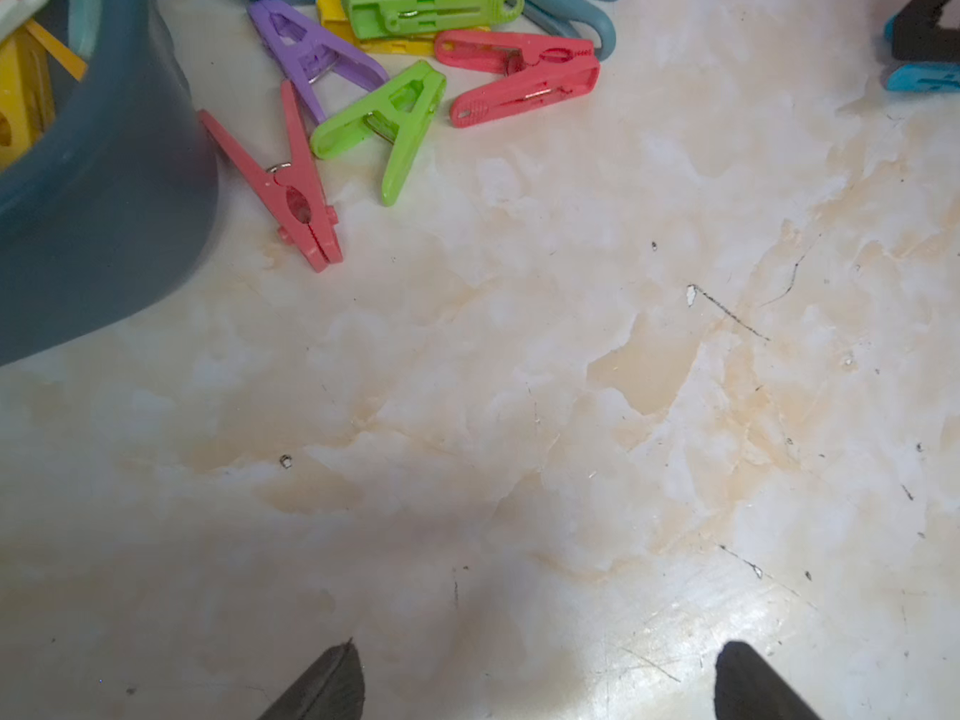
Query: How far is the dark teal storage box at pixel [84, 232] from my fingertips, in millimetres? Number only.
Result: 123
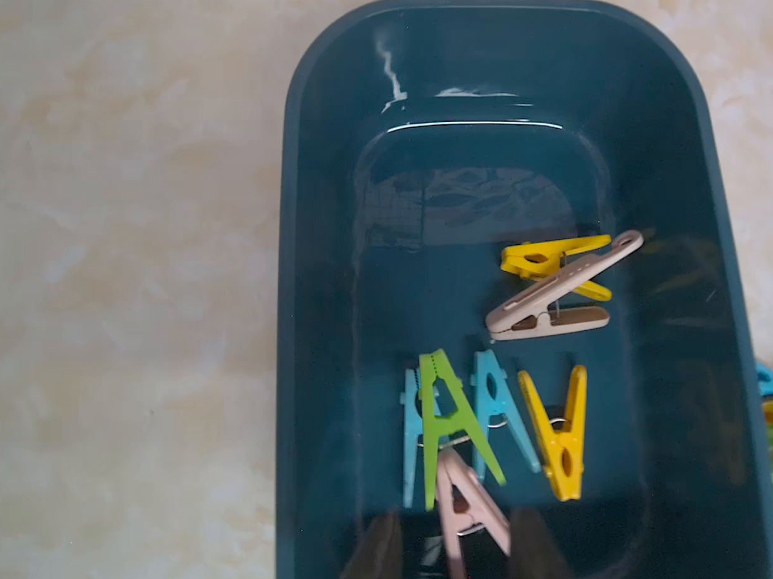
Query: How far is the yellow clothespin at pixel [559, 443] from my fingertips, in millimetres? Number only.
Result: 105
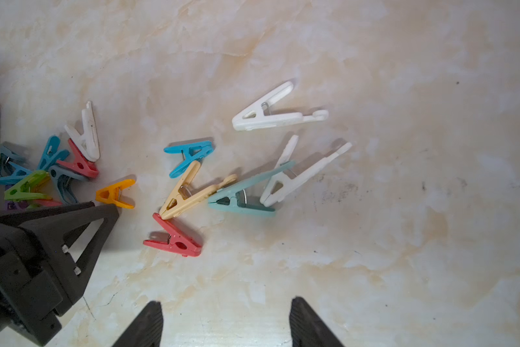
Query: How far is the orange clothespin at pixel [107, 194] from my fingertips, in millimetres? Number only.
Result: 204
